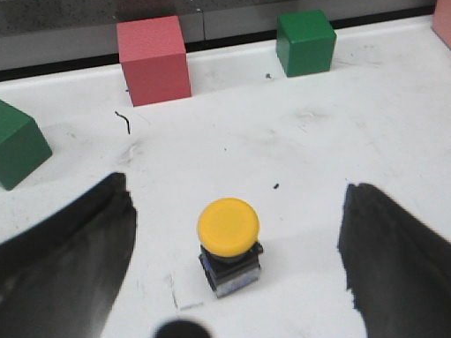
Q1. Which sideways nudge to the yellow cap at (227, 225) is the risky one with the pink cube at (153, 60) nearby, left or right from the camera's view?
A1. Left.

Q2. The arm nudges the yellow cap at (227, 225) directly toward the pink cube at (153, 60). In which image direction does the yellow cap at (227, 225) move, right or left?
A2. Left.

